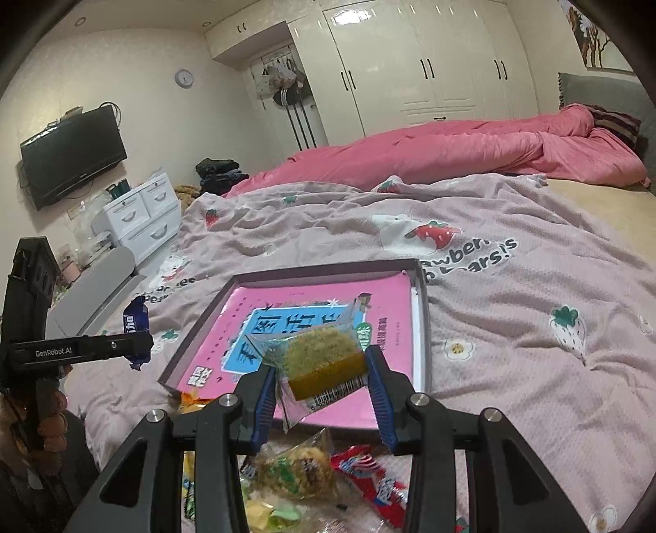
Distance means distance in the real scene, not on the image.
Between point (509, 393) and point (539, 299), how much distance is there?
12.3 cm

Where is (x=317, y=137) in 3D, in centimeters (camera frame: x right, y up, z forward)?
(-10.2, 195.4, 288.3)

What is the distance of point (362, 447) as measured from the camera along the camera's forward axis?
0.173m

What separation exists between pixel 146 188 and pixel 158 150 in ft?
2.200

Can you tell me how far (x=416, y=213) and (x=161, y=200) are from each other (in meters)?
1.576

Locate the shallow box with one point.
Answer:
(422, 328)

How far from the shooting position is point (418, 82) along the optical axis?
170.1cm

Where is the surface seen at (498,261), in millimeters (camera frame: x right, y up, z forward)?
(225, 33, 270)

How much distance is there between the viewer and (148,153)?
4.723ft

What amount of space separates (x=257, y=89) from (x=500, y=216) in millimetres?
3500

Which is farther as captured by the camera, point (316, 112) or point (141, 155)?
point (316, 112)

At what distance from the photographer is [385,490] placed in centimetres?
12.8

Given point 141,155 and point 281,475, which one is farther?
point 141,155

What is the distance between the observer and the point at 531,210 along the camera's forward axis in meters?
0.326

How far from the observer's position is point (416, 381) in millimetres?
211

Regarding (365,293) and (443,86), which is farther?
(443,86)

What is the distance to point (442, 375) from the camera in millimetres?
208

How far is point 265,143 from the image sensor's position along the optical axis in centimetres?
302.0

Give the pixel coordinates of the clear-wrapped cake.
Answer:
[323, 361]
